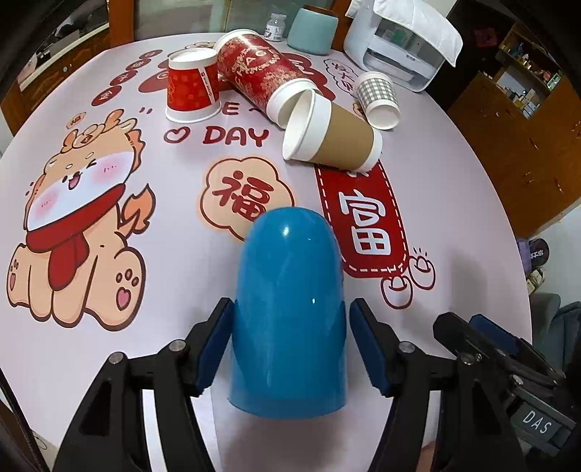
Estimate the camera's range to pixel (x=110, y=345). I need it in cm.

11.2 cm.

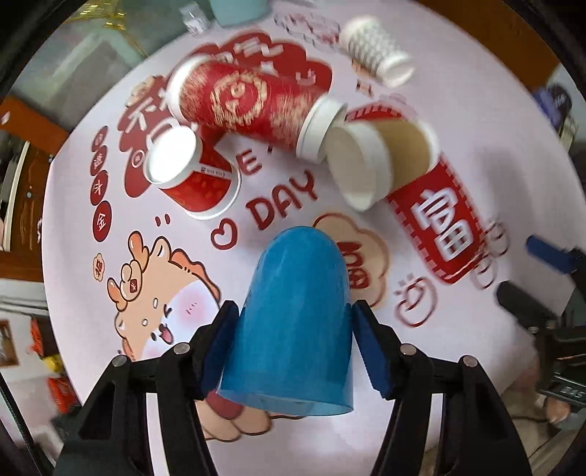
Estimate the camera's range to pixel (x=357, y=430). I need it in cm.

17.0 cm.

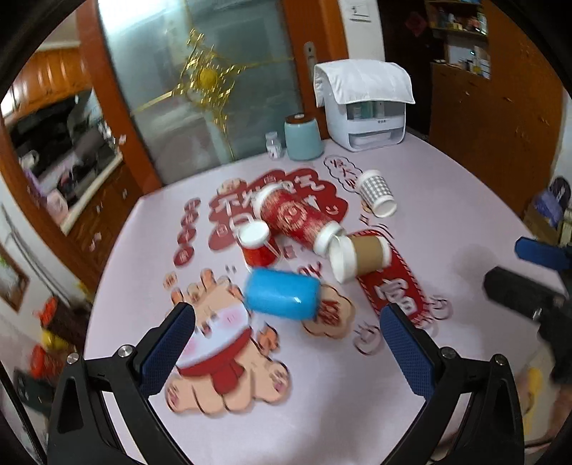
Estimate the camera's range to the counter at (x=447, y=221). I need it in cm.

39.2 cm.

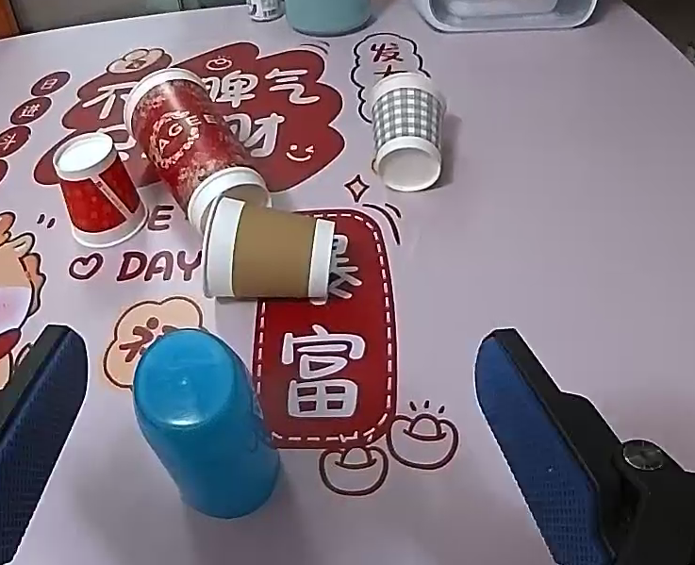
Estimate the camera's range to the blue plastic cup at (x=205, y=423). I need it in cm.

24.6 cm.

